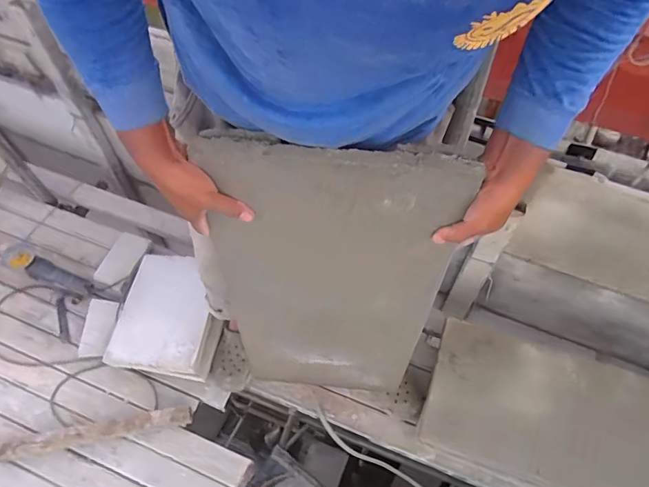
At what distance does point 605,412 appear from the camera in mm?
1244

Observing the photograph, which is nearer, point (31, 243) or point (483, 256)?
point (483, 256)

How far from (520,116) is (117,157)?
179.8 centimetres

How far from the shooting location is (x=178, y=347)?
124.9cm

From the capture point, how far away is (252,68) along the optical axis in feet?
1.32

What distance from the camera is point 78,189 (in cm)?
174.9

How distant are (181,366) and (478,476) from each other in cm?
84.7

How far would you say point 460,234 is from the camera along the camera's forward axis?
580 millimetres

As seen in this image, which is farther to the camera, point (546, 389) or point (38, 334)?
point (38, 334)

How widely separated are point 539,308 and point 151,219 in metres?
1.35

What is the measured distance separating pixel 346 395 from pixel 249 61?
3.544 ft

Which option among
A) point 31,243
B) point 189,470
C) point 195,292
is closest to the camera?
point 189,470

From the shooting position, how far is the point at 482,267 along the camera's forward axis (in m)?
1.41

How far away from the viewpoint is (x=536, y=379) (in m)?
1.23

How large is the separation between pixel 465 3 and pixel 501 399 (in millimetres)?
1153

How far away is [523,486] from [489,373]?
0.986 feet

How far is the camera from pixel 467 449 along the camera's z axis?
45.21 inches

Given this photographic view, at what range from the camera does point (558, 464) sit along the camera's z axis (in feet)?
3.99

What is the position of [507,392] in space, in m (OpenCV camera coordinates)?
(0.487, 0.396, 1.213)

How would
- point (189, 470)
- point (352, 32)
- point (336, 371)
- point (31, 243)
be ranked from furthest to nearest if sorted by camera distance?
point (31, 243) > point (189, 470) > point (336, 371) > point (352, 32)

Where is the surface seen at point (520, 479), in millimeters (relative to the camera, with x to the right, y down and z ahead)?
(523, 630, 1221)

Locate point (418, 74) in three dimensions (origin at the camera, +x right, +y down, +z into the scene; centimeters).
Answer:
(7.6, -13.6, 36.8)

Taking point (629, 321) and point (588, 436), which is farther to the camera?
point (629, 321)
